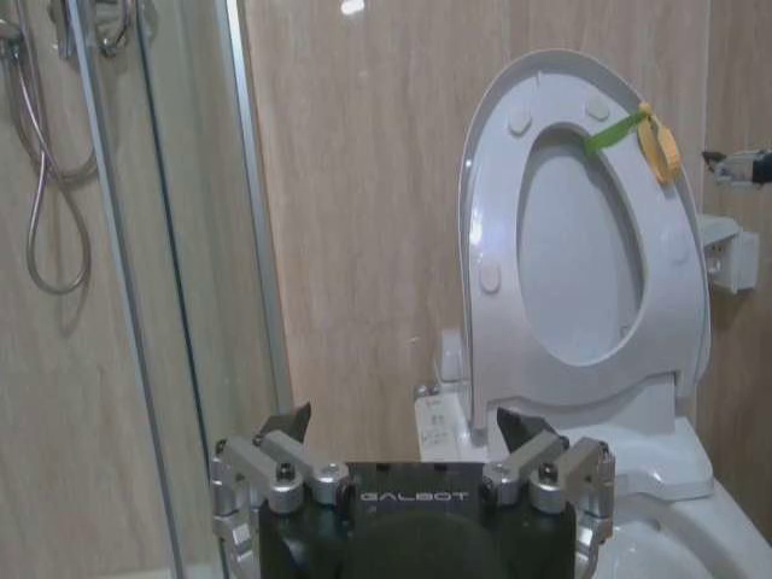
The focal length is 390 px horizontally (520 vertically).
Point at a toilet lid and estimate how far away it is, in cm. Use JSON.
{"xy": [588, 337], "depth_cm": 69.2}
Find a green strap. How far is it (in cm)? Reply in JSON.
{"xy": [618, 132], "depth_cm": 63.6}
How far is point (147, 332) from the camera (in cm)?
59.8
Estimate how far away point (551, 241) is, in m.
0.69
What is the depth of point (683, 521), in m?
0.62
